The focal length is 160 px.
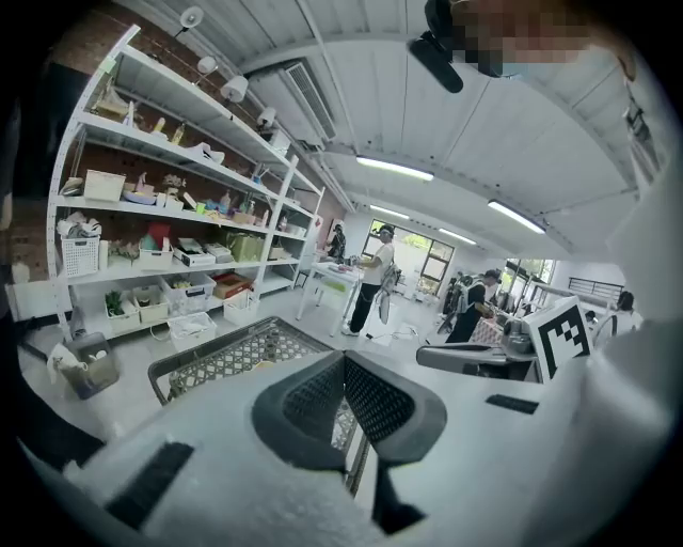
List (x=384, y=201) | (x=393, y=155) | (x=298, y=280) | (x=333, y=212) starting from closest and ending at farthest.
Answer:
1. (x=393, y=155)
2. (x=298, y=280)
3. (x=384, y=201)
4. (x=333, y=212)

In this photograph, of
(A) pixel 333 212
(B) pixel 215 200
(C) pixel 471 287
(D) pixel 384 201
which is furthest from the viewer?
(A) pixel 333 212

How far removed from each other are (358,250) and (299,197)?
287.7cm

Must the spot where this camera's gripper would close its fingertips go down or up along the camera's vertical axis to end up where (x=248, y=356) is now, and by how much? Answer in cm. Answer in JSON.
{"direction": "down", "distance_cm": 25.5}

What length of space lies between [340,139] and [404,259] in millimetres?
4117

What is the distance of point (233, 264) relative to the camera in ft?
4.825

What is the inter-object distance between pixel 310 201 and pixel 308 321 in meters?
2.675

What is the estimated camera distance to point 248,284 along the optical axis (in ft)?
6.365

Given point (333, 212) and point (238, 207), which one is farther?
point (333, 212)

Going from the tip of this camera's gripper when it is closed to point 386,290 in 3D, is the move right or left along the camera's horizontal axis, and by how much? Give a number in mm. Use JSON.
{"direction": "right", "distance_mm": 544}

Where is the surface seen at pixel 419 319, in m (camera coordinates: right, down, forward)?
(1.912, 1.192, 3.663)

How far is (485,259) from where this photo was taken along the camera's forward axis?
4.650m

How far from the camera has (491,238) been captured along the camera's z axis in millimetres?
3568

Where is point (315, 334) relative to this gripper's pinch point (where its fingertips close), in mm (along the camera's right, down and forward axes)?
(-341, 723, 1774)

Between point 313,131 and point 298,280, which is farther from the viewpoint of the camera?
point 298,280

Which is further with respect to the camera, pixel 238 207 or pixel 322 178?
pixel 322 178

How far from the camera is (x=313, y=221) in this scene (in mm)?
2822

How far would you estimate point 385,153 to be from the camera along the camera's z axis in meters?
2.363

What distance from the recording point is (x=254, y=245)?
1712mm

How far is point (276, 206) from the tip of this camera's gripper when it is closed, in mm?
2034

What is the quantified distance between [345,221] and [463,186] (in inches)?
154.61

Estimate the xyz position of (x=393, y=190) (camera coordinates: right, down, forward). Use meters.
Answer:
(1.322, -2.117, 3.832)

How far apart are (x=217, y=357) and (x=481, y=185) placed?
3645 millimetres

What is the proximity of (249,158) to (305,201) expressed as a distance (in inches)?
68.07

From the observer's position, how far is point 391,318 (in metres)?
3.182

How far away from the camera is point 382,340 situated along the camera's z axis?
225.8 centimetres

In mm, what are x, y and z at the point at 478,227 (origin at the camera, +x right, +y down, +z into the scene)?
(3787, -1248, 3606)
